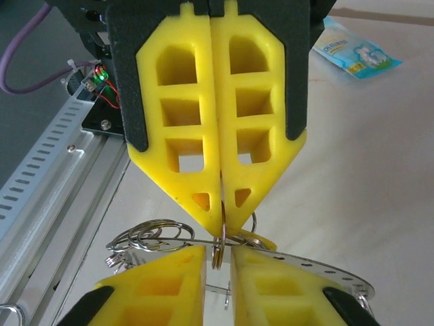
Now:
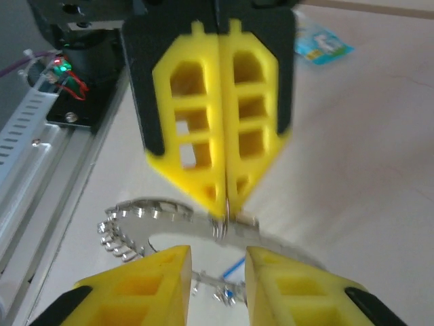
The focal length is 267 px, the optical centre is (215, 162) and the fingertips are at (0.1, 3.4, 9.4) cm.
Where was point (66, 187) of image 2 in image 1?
[96, 194]
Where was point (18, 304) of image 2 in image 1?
[42, 312]
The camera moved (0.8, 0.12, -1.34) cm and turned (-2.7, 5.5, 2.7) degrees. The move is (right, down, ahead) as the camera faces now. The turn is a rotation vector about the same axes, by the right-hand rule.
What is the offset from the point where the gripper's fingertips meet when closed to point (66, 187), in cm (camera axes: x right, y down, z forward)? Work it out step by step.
In image 1: (96, 194)
Lens distortion: small
Without the rotation = (96, 194) rotated by (2.7, -5.5, -2.7) degrees = (66, 189)
Parallax in y = 189 - 187 = 2 px, too small to triangulate
Depth by eye ≈ 30.0 cm
Right of the camera ≈ -17.0 cm
Down from the camera ≈ 2.8 cm
Offset = (right, down, depth) - fingertips = (-17.0, 2.8, 30.0) - (0.1, 3.4, 9.4) = (-17.1, -0.6, 20.6) cm
Is that point where the fingertips would close? no
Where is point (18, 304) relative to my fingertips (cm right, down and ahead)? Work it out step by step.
In image 1: (42, 312)
Lens distortion: small
Without the rotation = (42, 312) rotated by (2.7, -5.5, -2.7) degrees = (16, 314)
Parallax in y = 314 - 304 = 10 px
Pixels from centre = 314 - 162 = 152 px
Depth = (focal length · move down - pixels from centre · move ahead) / parallax = (267 · 0.12 - 152 · (-1.34)) / 10 = (32.04 - (-203.68)) / 10 = 235.72 / 10 = 23.6 cm
Right of the camera ≈ -17.6 cm
Down from the camera ≈ 12.6 cm
Offset = (right, down, depth) - fingertips = (-17.6, 12.6, 23.6) - (0.1, 3.4, 9.4) = (-17.7, 9.2, 14.2) cm
Is that point where the fingertips would close? no
